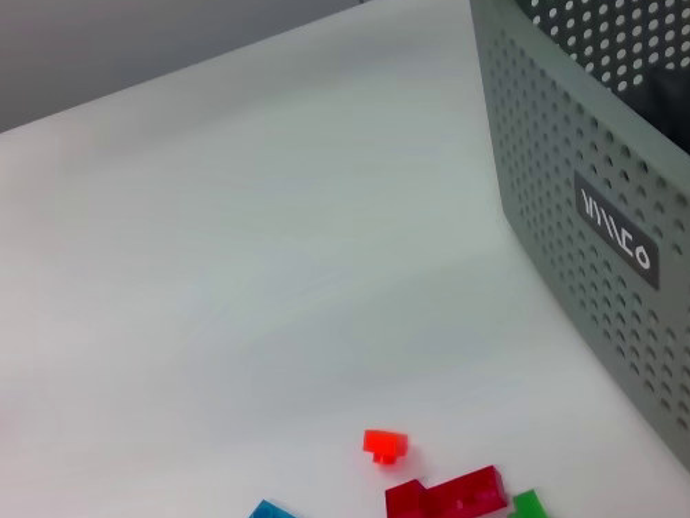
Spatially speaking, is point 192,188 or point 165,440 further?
point 192,188

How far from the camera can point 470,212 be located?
19.15 inches

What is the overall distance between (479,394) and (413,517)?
0.240 feet

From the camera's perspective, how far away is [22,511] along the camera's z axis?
40.8 centimetres

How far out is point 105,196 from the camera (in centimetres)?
58.9

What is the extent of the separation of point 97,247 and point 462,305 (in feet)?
0.823

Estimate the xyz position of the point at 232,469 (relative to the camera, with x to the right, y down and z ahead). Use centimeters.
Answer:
(-5.3, 9.9, 39.7)

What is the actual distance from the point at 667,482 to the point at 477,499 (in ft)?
0.254

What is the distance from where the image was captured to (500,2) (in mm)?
331

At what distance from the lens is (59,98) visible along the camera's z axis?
813mm

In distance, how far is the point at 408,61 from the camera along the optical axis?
0.627 metres

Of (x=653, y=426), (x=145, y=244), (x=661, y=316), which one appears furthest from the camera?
(x=145, y=244)

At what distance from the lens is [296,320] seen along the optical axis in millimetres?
457

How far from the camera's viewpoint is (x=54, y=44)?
0.779 meters

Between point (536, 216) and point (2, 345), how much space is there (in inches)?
12.55

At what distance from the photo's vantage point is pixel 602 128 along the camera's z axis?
11.18 inches

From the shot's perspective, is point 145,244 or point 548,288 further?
point 145,244

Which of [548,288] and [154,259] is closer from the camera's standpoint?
[548,288]

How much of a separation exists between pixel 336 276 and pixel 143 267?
0.129m

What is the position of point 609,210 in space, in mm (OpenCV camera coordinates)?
(97, -18, 306)

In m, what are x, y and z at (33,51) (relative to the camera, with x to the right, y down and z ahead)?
(-0.287, -0.191, 0.779)

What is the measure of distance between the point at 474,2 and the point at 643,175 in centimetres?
14.3

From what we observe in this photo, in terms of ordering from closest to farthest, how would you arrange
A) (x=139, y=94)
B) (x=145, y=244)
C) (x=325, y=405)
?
(x=325, y=405), (x=145, y=244), (x=139, y=94)
